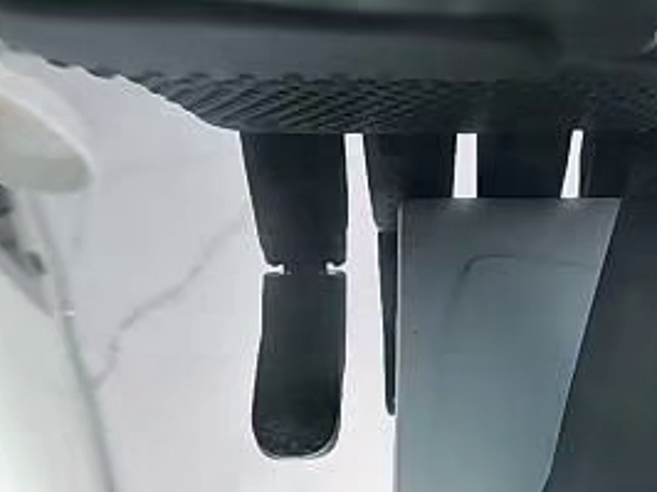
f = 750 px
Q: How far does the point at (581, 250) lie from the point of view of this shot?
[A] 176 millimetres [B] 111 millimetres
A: B
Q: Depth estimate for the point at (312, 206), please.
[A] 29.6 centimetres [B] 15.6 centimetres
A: B
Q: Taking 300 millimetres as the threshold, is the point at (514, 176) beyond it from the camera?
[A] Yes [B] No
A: B
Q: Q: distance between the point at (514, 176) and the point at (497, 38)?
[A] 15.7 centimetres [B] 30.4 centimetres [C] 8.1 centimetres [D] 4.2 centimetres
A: C
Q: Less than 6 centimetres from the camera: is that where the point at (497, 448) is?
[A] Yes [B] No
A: B
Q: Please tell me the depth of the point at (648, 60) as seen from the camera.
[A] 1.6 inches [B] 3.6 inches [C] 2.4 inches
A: C
